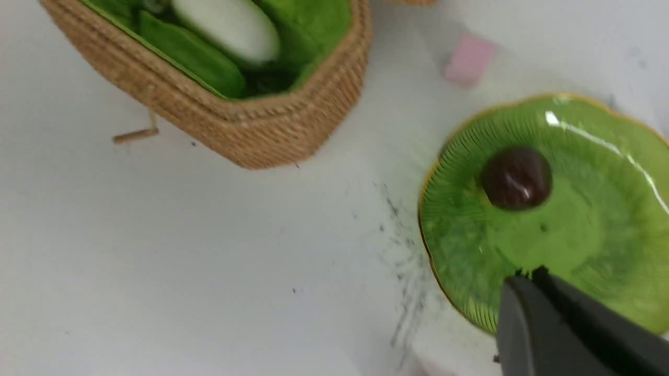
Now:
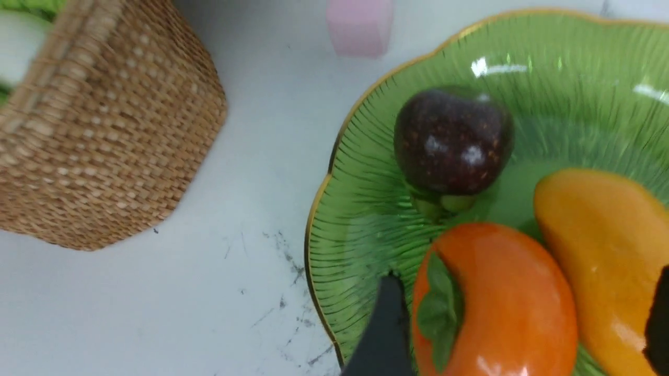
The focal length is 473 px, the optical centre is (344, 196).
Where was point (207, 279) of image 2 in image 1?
[332, 205]
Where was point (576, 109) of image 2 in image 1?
[582, 153]
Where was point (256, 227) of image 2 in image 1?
[368, 178]
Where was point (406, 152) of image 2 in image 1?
[493, 160]
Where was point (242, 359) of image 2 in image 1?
[352, 258]
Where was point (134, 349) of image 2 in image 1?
[277, 240]
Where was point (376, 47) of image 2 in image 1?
[468, 78]
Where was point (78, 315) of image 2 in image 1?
[237, 211]
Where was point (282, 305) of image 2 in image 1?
[381, 229]
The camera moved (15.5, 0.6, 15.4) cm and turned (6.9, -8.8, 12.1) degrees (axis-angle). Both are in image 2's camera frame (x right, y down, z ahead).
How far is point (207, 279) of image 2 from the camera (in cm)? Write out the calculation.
Same point in image 1: (332, 205)
Lens distortion: small
Without the rotation = (332, 205) rotated by (-6.9, 8.8, -12.1) degrees = (413, 257)
Shift in x = 413 - 207 = 206 px
Pixels from centre = 413 - 344 = 69 px
Depth = (focal length × move right - pixels from centre × move ahead) / shift = (473 × 15.5 - 69 × 15.4) / 206 = (7331.5 - 1062.6) / 206 = 6268.9 / 206 = 30.4 cm
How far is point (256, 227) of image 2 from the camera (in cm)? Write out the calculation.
Same point in image 1: (368, 178)
Lens distortion: small
Without the rotation = (368, 178) rotated by (-6.9, 8.8, -12.1) degrees = (443, 222)
Shift in x = 443 - 256 = 187 px
Pixels from centre = 443 - 344 = 99 px
Depth = (focal length × move right - pixels from centre × move ahead) / shift = (473 × 15.5 - 99 × 15.4) / 187 = (7331.5 - 1524.6) / 187 = 5806.9 / 187 = 31.1 cm
